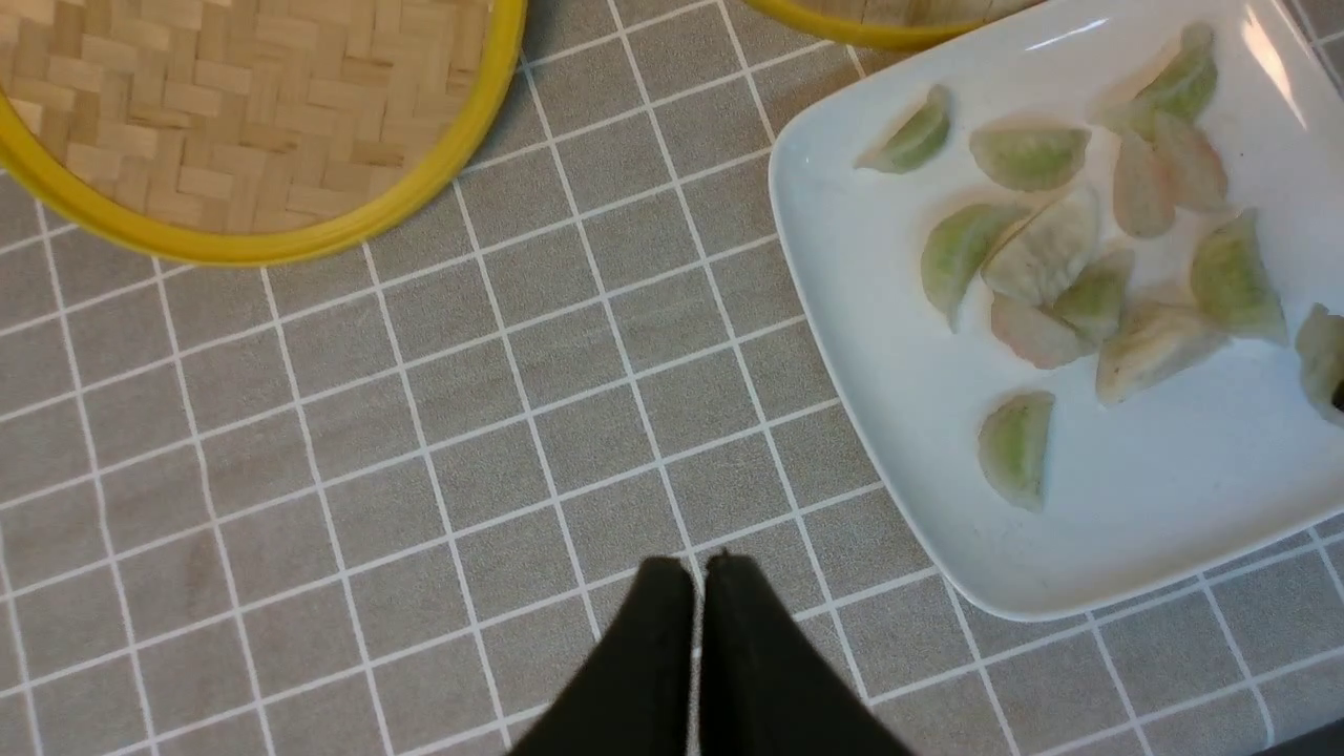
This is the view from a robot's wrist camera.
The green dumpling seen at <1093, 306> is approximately 2.2 cm in width.
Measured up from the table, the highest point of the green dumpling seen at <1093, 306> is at 2.7 cm.
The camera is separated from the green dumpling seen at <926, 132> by 40.2 cm.
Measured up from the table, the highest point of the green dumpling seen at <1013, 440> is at 1.9 cm.
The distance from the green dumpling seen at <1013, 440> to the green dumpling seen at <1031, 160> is 12.0 cm.
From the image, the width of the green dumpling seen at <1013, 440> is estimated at 2.5 cm.
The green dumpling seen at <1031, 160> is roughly 2.6 cm across.
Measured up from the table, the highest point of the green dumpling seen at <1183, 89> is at 2.7 cm.
